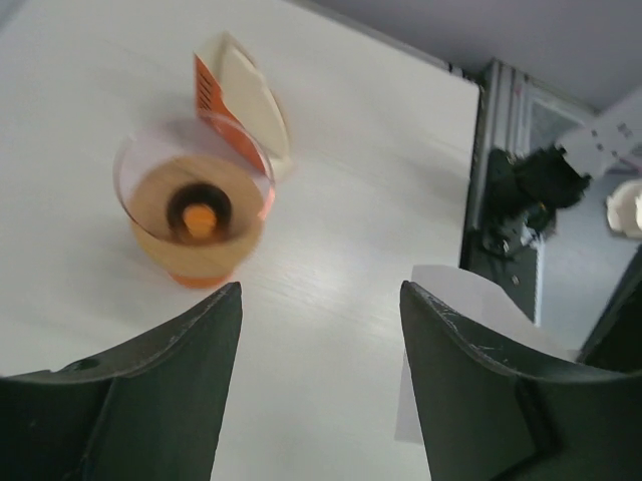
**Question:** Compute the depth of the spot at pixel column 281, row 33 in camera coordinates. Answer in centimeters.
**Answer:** It's 63.7 centimetres away.

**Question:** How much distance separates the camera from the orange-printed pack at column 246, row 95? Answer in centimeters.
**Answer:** Maybe 49.7 centimetres.

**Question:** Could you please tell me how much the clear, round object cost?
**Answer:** Sorry, the photo can't show its price.

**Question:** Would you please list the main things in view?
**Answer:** Two dark gripper fingers, a clear round object with a tan and black inside, an orange and white item, a white surface, and dark items in the background.

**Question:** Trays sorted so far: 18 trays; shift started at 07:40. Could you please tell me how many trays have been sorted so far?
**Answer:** So far, 18 trays have been sorted.

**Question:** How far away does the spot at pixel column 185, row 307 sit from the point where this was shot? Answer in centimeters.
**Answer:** Roughly 46.3 centimetres.

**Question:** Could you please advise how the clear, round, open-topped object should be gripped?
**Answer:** Gently, by its outer sides.

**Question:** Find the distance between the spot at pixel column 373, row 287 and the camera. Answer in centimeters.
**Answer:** That's 53.6 centimetres.

